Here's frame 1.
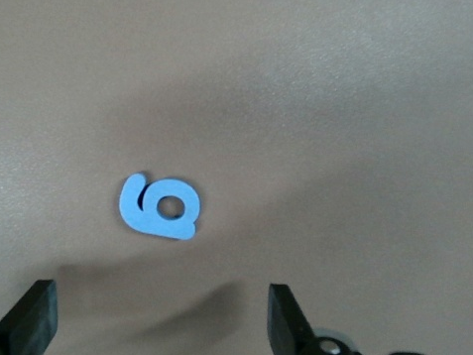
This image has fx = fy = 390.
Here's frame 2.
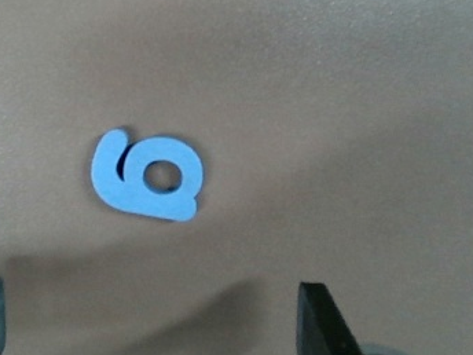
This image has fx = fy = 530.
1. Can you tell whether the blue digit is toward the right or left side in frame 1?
left
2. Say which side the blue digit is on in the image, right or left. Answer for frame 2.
left
